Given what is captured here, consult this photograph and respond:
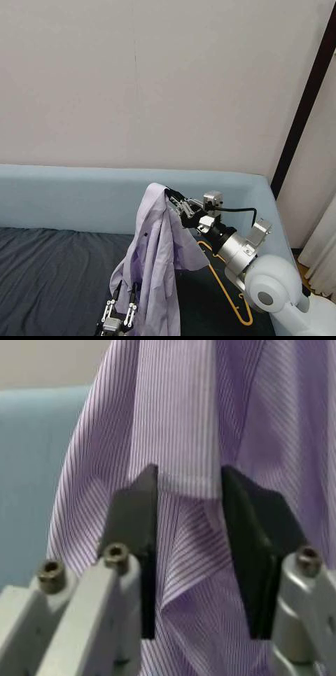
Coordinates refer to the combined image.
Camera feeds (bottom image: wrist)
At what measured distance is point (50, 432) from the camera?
59.4 cm

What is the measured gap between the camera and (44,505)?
1.986ft

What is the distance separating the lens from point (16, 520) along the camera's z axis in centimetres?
60.3

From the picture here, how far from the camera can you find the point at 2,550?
60.7 centimetres

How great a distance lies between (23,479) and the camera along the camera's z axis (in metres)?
0.596

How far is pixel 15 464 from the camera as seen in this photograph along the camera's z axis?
0.590m

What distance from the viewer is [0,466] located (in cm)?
58.7

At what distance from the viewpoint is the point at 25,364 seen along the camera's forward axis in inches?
27.14
